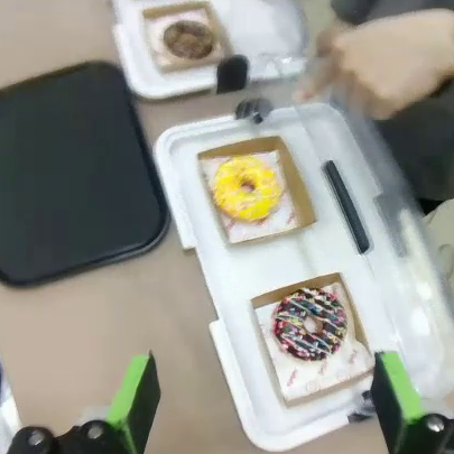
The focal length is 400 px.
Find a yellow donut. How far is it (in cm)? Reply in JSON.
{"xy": [247, 191], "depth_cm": 53.7}
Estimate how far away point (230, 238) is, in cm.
53.1
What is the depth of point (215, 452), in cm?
45.2
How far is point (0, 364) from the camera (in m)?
0.549
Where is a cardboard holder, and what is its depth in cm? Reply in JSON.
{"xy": [267, 144], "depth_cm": 57.5}
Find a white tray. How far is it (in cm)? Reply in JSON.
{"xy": [240, 271], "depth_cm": 52.4}
